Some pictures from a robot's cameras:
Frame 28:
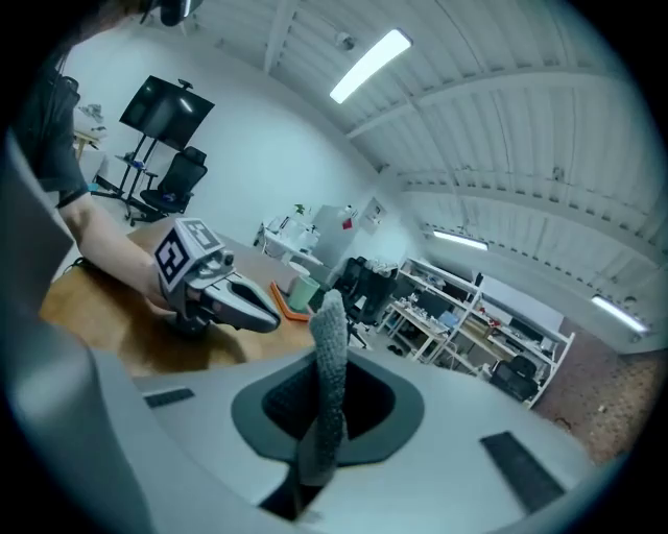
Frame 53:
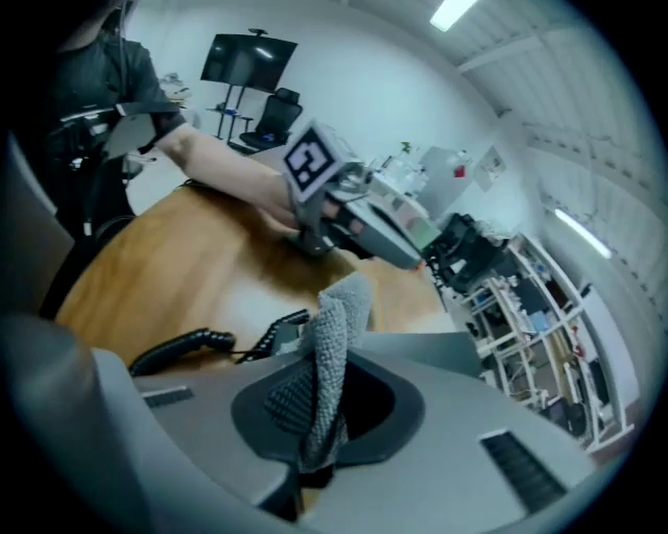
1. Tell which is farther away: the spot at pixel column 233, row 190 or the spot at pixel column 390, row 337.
spot at pixel column 233, row 190
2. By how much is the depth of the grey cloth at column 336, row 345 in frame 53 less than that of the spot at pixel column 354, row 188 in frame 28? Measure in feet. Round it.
9
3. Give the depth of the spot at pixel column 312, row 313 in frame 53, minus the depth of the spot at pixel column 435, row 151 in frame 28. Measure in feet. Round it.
-5
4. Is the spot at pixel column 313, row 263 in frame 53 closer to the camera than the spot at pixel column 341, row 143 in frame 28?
Yes
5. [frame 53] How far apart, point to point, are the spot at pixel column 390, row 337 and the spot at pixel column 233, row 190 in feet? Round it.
1
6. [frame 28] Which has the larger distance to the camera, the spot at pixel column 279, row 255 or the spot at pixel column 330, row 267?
spot at pixel column 330, row 267
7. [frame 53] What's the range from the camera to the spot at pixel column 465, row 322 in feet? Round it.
7
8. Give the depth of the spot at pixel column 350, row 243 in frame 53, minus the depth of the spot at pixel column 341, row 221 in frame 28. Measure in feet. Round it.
-7
